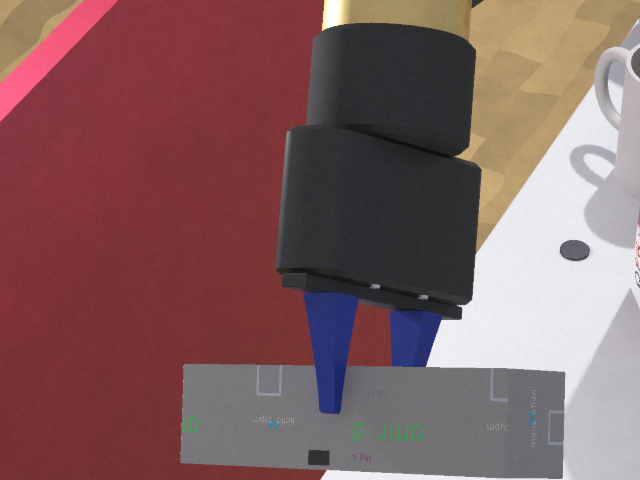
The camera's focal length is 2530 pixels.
### Would you say the mug seen at (628, 116) sits under 1 meter away from the camera? (Y/N)
N

### What distance is the spot at (354, 368) from the camera at?
1.07 meters

### Guess how far the box seen at (377, 420) is from the lens.
1.06 meters

